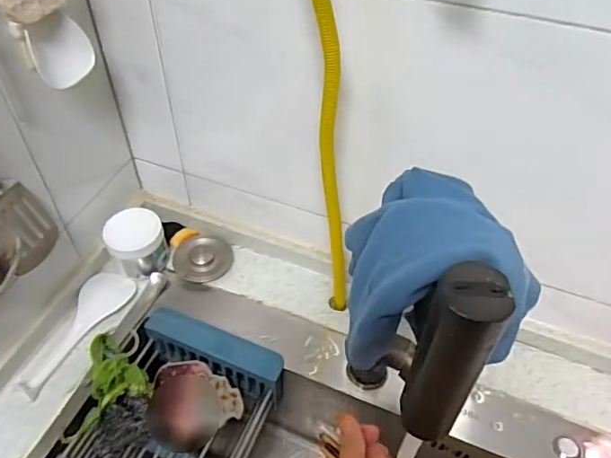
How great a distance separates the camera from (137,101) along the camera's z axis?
2.214 feet

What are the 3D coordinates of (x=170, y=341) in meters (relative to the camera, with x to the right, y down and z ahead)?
(-0.187, 0.153, 0.709)

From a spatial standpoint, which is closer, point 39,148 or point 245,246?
point 39,148

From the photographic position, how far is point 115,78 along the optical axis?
2.156 feet

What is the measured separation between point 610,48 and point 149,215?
1.859 feet

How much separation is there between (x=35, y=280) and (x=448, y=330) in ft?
1.874

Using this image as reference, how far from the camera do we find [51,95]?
0.570 metres

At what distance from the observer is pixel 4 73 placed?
497mm

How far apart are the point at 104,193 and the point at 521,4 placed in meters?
0.565

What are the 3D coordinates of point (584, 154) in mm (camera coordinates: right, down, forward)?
(262, -71, 502)

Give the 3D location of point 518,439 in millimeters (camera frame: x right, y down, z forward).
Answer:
(246, 244, 619)

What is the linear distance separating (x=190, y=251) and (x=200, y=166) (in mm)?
127

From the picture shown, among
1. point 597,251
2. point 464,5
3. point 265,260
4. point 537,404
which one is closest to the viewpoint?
point 464,5

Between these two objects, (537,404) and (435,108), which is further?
(537,404)

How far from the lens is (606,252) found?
57.0 cm

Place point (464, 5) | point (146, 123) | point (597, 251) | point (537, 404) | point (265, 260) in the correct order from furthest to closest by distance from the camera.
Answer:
point (265, 260)
point (146, 123)
point (537, 404)
point (597, 251)
point (464, 5)

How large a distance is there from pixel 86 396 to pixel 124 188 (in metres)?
0.298

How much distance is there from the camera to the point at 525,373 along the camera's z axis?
685mm

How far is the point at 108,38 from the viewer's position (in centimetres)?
61.5

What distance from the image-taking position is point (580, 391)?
65.4cm

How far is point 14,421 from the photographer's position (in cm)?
60.0

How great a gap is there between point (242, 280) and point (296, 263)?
0.087 meters

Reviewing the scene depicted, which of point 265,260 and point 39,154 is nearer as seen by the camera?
point 39,154
